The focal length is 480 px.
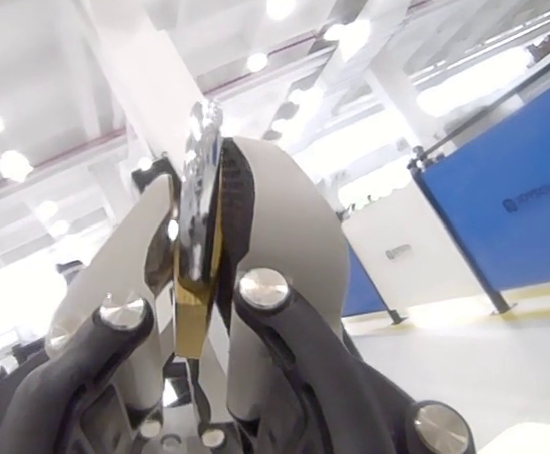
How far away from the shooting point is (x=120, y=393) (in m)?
0.097

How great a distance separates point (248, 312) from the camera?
4.03 inches

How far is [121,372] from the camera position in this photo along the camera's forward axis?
0.310ft

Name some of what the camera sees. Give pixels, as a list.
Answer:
- silver shackle (200, 133)

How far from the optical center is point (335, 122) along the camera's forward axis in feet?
24.311
